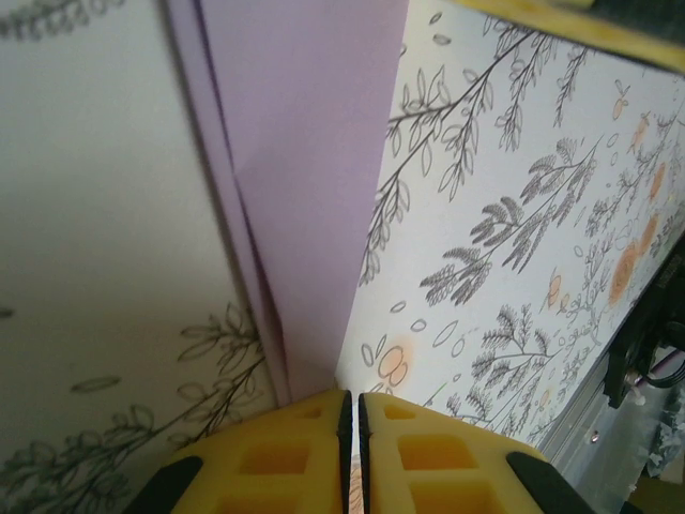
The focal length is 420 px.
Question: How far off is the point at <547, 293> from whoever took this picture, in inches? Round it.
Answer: 7 inches or so.

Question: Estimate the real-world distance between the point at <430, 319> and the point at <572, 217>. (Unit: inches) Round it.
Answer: About 4 inches, straight-line.

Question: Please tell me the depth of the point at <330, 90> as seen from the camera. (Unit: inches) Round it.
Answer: I'd estimate 3 inches.

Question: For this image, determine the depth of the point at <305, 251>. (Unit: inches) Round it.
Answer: Somewhere near 3 inches.

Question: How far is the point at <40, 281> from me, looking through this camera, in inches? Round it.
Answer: Depth: 2 inches.

